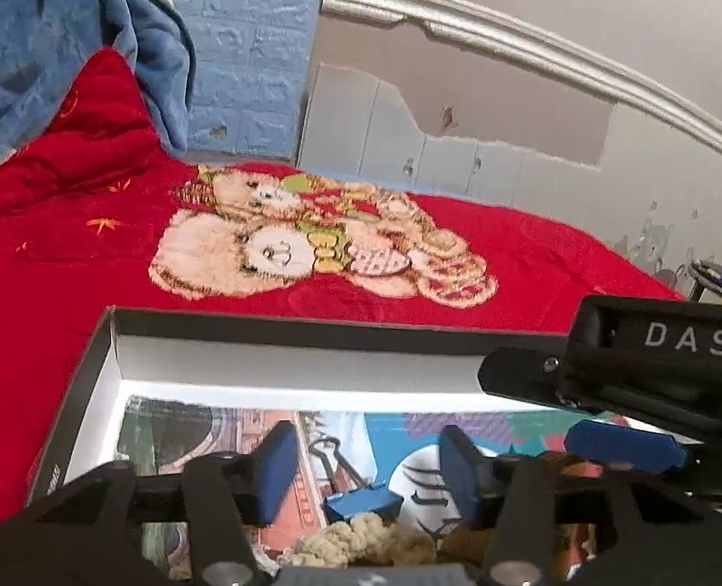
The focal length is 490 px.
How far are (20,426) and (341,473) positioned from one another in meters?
0.14

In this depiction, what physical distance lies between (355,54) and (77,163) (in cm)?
57.4

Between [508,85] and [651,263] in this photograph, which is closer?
[508,85]

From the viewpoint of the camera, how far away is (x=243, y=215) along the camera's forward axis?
44.6 cm

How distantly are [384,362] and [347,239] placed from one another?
8.86 inches

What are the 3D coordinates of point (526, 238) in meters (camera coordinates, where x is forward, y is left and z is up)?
(0.574, -0.200, 0.068)

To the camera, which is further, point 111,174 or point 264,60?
point 264,60

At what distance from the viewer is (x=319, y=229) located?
0.45m

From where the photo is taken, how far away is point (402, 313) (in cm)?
34.6

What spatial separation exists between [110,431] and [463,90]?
36.14 inches

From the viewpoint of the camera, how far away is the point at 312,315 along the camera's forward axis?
0.32 meters

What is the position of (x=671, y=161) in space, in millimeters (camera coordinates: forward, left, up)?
(1133, -852, 373)

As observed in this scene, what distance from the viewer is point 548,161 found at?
1.03m

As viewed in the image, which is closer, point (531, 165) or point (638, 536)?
point (638, 536)

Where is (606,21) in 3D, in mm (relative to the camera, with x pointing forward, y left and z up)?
(918, -563, 640)

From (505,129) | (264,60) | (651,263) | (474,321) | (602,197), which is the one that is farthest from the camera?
(651,263)

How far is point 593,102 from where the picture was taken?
1.00m

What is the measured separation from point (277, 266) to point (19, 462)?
0.26 m

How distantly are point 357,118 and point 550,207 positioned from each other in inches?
20.02

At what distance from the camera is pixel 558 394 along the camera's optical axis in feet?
0.44

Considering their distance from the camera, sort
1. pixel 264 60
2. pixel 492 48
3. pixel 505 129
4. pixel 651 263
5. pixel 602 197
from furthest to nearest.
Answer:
pixel 651 263 > pixel 602 197 > pixel 505 129 > pixel 492 48 > pixel 264 60

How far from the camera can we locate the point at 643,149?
1090 mm

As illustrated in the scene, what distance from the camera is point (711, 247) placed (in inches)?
52.32
